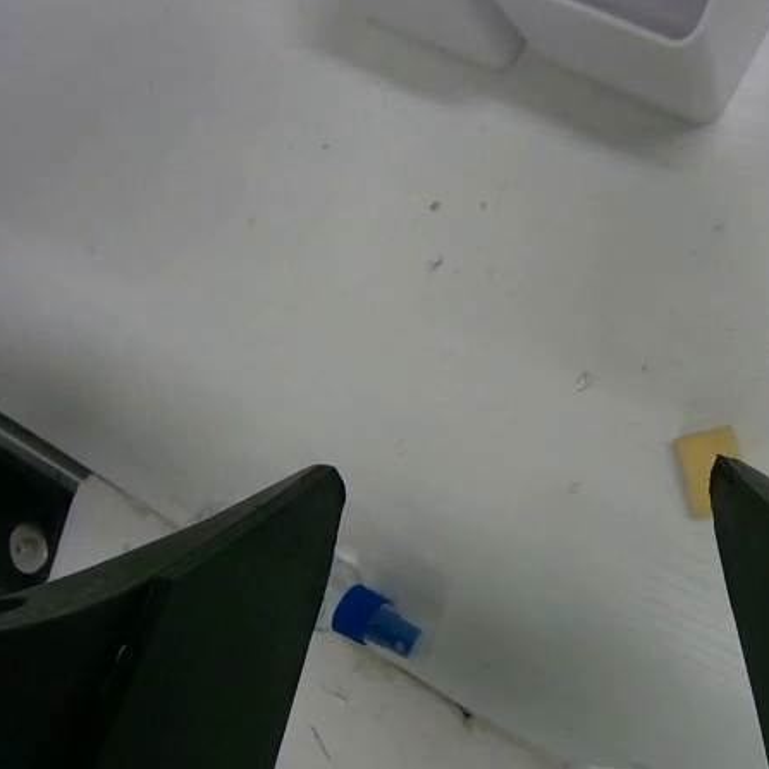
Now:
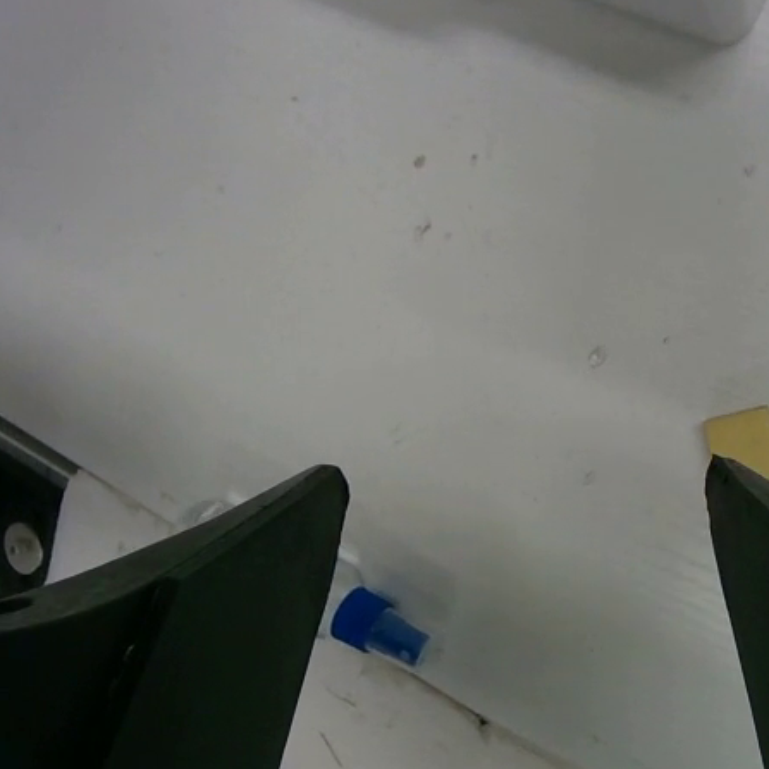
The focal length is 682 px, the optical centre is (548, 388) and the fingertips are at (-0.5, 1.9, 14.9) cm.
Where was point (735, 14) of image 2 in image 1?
[710, 100]
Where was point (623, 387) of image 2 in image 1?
[607, 408]
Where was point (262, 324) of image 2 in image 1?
[279, 341]
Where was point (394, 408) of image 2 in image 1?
[398, 422]
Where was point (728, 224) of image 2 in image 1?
[700, 271]
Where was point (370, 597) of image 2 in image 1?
[368, 594]
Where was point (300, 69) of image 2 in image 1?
[331, 122]
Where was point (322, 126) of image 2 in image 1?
[349, 171]
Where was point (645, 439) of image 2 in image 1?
[625, 454]
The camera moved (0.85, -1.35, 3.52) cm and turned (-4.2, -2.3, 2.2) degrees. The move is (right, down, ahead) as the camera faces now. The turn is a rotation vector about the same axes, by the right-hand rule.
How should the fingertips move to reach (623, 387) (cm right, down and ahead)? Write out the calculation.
In image 1: (607, 408)
Lens distortion: small
Corrected for the turn = (607, 408) rotated by (4.2, 2.3, -2.2) degrees = (635, 355)
Parallax in y = 355 - 387 = -32 px
Pixels from centre = 355 - 388 = -33 px
Depth = (focal length × move down - pixels from centre × move ahead) / parallax = (682 × (-1.35) - (-33) × 3.52) / (-32) = (-920.7 - (-116.16)) / (-32) = -804.54 / (-32) = 25.1 cm
Right of the camera = (x - centre x) × depth / focal length = (623 - 548) × 25.1 / 682 = 2.8 cm
Down from the camera = (y - centre y) × depth / focal length = (387 - 388) × 25.1 / 682 = 0.0 cm
Offset = (right, down, depth) - fingertips = (2.8, 0.0, 25.1) - (-0.5, 1.9, 14.9) = (3.3, -1.9, 10.2) cm
Between the fingers? no
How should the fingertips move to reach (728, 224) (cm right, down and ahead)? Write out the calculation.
In image 1: (700, 271)
Lens distortion: small
Corrected for the turn = (700, 271) rotated by (4.2, 2.3, -2.2) degrees = (726, 211)
Parallax in y = 211 - 224 = -13 px
Pixels from centre = 211 - 388 = -177 px
Depth = (focal length × move down - pixels from centre × move ahead) / parallax = (682 × (-1.35) - (-177) × 3.52) / (-13) = (-920.7 - (-623.04)) / (-13) = -297.66 / (-13) = 22.9 cm
Right of the camera = (x - centre x) × depth / focal length = (728 - 548) × 22.9 / 682 = 6.0 cm
Down from the camera = (y - centre y) × depth / focal length = (224 - 388) × 22.9 / 682 = -5.5 cm
Offset = (right, down, depth) - fingertips = (6.0, -5.5, 22.9) - (-0.5, 1.9, 14.9) = (6.5, -7.4, 8.0) cm
Between the fingers? no
